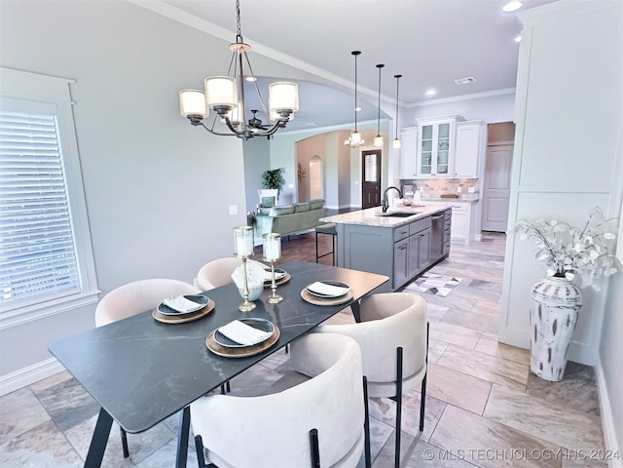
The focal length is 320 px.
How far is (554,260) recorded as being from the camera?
7.38 feet

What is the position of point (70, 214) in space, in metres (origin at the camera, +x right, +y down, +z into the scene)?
(-1.80, -0.15, 2.42)

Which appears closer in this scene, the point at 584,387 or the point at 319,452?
the point at 319,452

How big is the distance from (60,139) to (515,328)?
3853 millimetres

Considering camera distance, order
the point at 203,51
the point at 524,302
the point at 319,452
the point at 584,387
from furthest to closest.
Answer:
the point at 203,51 → the point at 524,302 → the point at 584,387 → the point at 319,452

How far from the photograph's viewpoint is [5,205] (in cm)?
215

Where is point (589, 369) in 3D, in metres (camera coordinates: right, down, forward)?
(2.05, 1.00, 2.38)

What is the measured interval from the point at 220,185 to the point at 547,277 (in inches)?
119

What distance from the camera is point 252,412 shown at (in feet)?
3.29

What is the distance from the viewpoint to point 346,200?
13.1m

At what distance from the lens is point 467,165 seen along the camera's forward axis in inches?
253

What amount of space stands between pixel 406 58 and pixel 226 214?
310 cm

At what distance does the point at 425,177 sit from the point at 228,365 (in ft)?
21.6

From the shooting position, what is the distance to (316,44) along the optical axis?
371 centimetres

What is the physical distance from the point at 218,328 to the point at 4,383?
196cm

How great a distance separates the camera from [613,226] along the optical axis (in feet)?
7.19

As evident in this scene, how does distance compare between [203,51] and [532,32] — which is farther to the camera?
[203,51]

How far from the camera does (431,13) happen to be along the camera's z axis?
3033 mm

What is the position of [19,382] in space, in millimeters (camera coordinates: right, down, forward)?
(-2088, 1063, 2312)

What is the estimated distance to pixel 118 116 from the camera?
103 inches

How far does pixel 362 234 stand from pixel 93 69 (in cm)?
292

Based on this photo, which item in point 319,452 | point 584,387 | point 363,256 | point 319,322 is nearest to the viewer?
point 319,452

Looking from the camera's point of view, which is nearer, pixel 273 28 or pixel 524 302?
pixel 524 302
